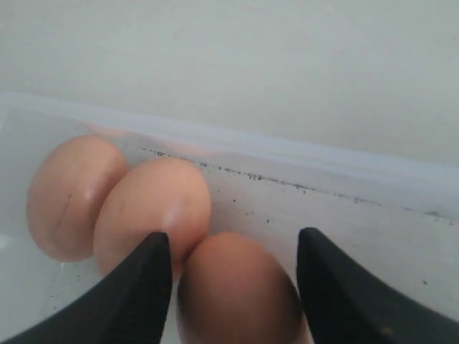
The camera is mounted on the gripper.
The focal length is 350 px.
**If this photo were rotated 90 degrees counterclockwise, would the brown egg located at (72, 183) end up below or above the smaller-looking egg located at (238, 297)?
1: below
2: above**
1

**Using top-left origin pixel coordinates, which of the smaller-looking egg located at (238, 297) or the brown egg located at (72, 183) has the maximum vertical coordinate?
1: the smaller-looking egg
2: the brown egg**
1

**Cropping away the half of the image without the brown egg located at (72, 183), which half would be kept, left or right?
1: left
2: right**
1

